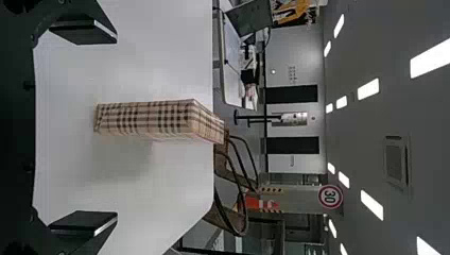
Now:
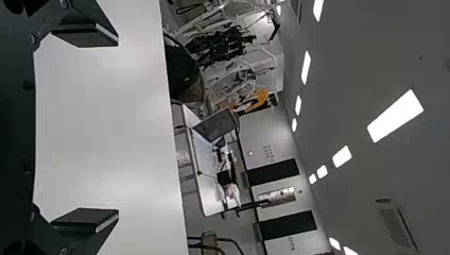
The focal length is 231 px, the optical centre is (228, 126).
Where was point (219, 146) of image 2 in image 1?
[248, 43]
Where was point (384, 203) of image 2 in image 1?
[395, 140]
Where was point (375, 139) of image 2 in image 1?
[413, 75]
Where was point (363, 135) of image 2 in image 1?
[402, 68]
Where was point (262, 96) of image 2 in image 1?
[302, 6]
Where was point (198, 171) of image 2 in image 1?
[225, 59]
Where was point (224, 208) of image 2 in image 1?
[242, 106]
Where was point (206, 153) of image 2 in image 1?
[234, 46]
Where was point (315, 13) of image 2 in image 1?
out of view
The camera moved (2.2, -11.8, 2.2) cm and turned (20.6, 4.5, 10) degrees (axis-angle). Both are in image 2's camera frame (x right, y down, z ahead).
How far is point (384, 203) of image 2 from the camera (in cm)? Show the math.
Match in image 1: (395, 140)
Lens distortion: small
Without the rotation = (395, 140) rotated by (-20.6, -4.5, -10) degrees = (386, 196)
Parallax in y = 196 - 203 = -7 px, too small to triangulate
Estimated depth: about 357.6 cm
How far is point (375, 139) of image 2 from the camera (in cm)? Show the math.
Match in image 1: (413, 75)
Lens distortion: small
Without the rotation = (413, 75) rotated by (-20.6, -4.5, -10) degrees = (376, 132)
Parallax in y = 132 - 139 = -7 px, too small to triangulate
Estimated depth: about 337.2 cm
